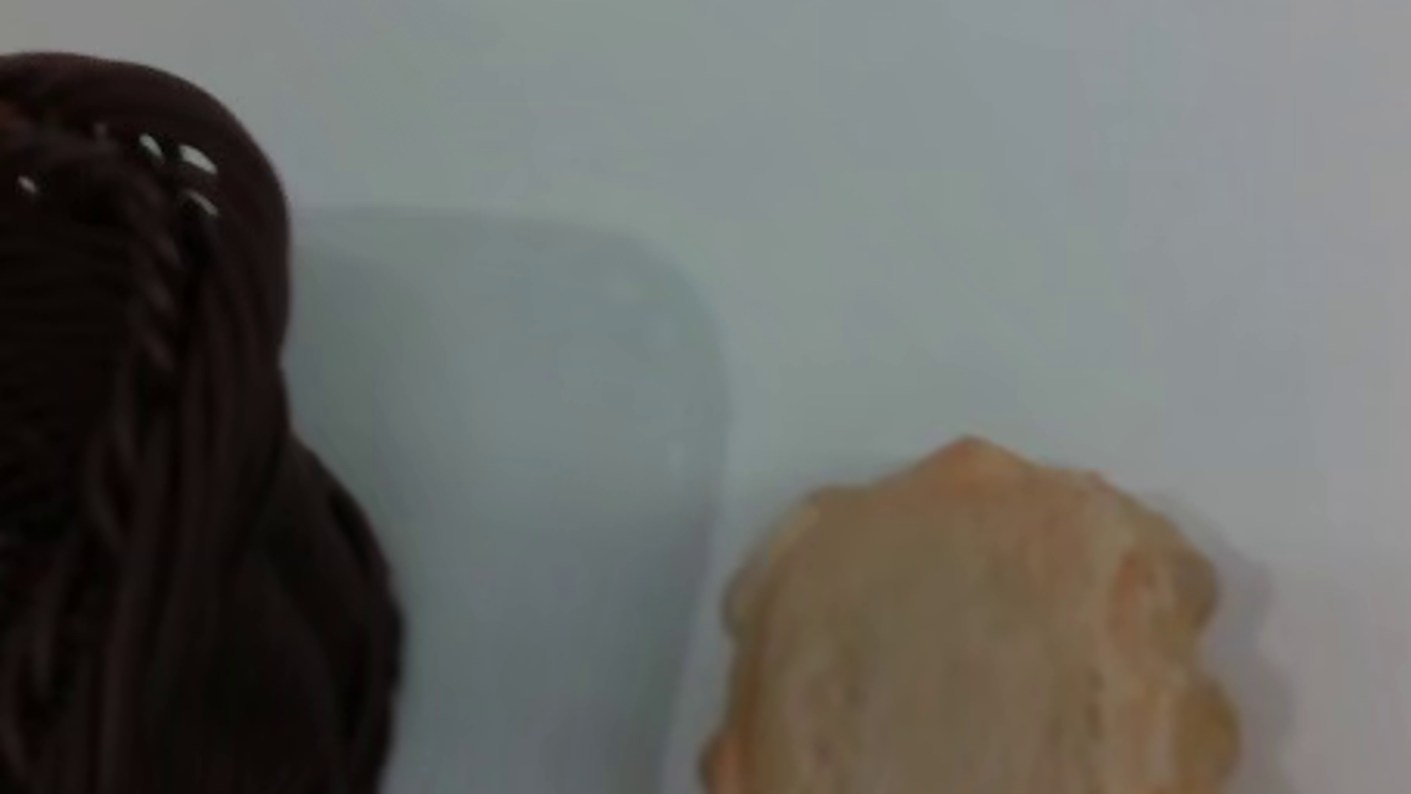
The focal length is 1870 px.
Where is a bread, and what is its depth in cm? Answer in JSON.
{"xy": [981, 789], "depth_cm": 21.0}
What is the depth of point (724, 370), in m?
0.300
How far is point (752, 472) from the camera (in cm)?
28.9
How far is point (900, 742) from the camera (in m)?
0.216
